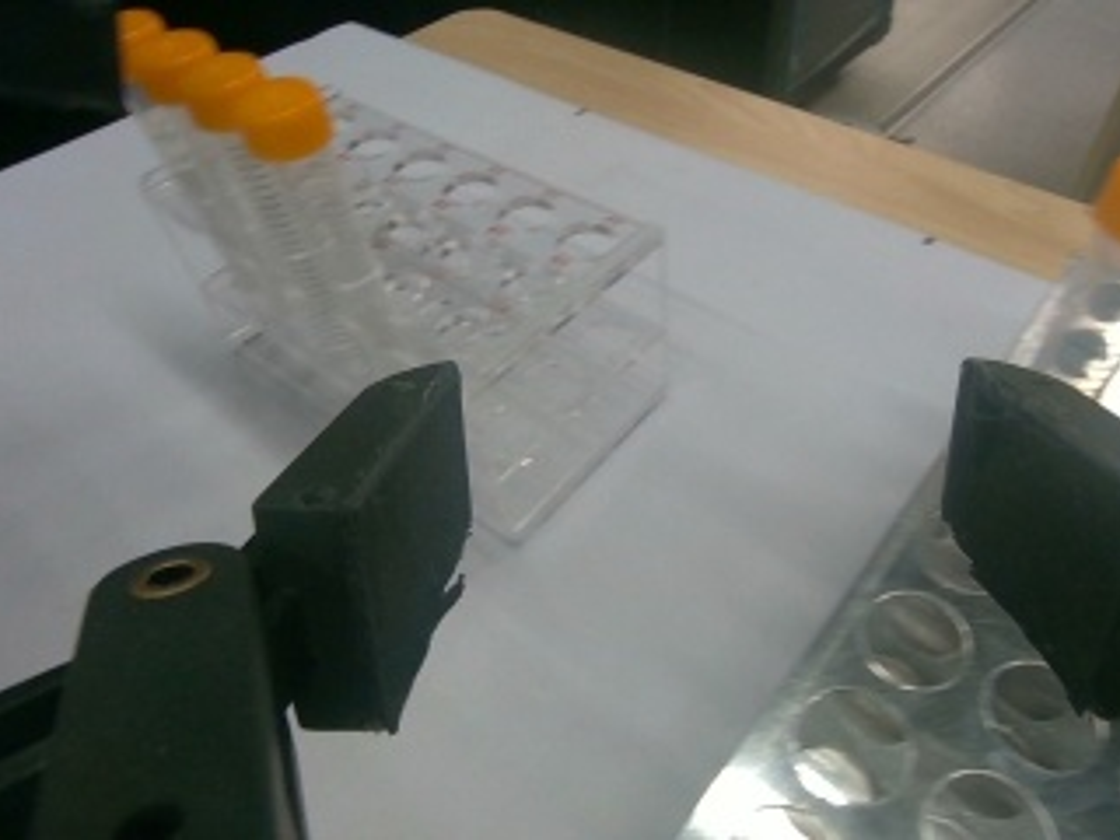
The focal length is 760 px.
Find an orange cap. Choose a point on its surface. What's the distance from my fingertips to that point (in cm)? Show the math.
Where the fingertips would meet: at (713, 478), depth ≈ 11.2 cm
Orange cap: at (281, 117), depth ≈ 17.2 cm
Ahead = object depth − fingertip depth = 17.2 − 11.2 = 6.0 cm
Right of the fingertips ≈ -9.3 cm
Down from the fingertips ≈ -7.8 cm
Straight-line distance = √(ahead² + right² + down²) = √(6.0² + (-9.3)² + (-7.8)²) = 13.5 cm
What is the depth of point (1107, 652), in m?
0.08
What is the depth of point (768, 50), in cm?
140.3
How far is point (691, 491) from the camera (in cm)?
24.9
